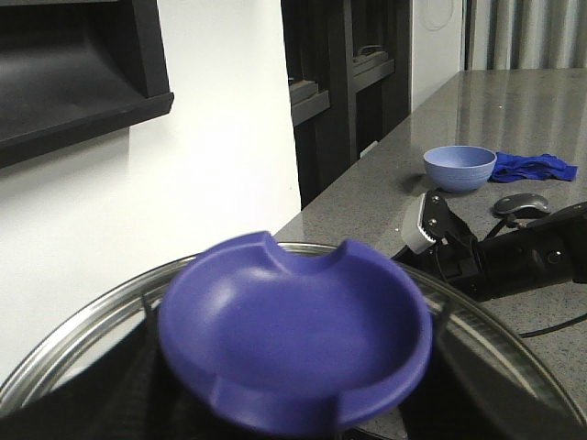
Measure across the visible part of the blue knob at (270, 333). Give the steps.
Real size ≈ 4.8 cm
Endpoints: (158, 323), (431, 349)
Apparent size = √((431 - 158)² + (349 - 323)²) = 274 px
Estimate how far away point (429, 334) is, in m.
0.08
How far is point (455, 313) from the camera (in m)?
0.17
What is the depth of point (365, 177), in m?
1.11
